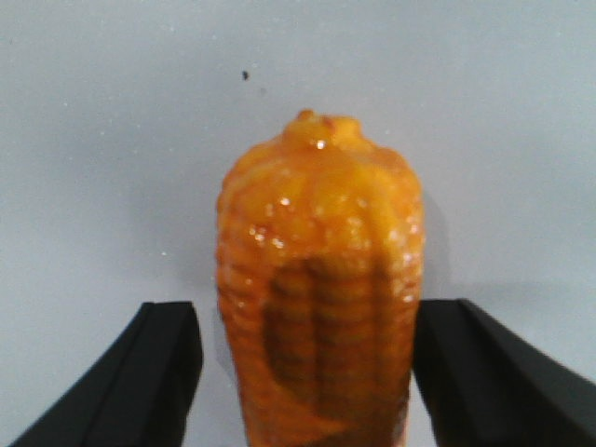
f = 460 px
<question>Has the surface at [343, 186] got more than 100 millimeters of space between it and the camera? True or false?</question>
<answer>False.</answer>
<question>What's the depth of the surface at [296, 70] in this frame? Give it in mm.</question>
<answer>110</answer>
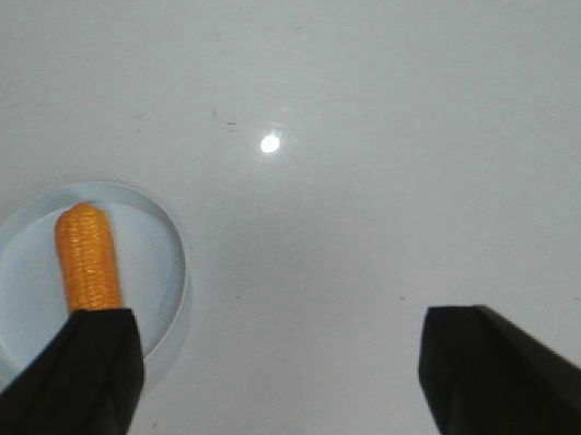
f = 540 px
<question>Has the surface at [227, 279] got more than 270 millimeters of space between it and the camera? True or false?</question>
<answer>True.</answer>
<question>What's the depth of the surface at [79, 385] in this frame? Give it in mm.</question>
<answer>85</answer>
